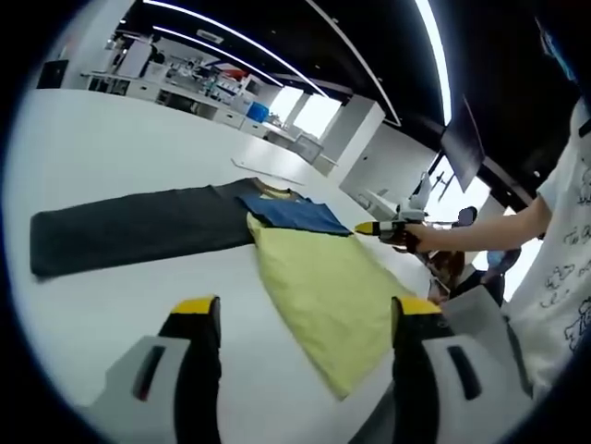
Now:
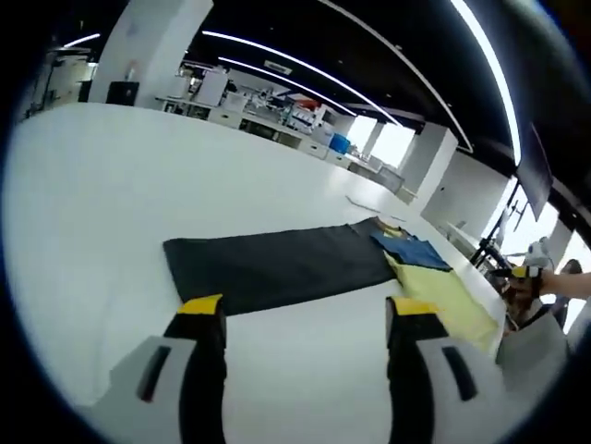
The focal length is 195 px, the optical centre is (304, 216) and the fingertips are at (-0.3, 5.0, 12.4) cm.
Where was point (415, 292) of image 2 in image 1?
[269, 257]
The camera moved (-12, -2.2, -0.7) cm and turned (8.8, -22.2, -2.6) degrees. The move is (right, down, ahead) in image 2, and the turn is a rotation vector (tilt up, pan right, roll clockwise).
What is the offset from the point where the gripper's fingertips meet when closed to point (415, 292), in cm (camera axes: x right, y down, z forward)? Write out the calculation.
In image 1: (269, 257)
Lens distortion: too large to triangulate
Estimated depth ≈ 25.5 cm
Right of the camera ≈ 17.6 cm
Down from the camera ≈ 12.1 cm
Offset = (right, down, depth) − fingertips = (17.6, 12.1, 25.5) − (-0.3, 5.0, 12.4) = (17.9, 7.1, 13.1) cm
Would the fingertips close on that exact spot? no
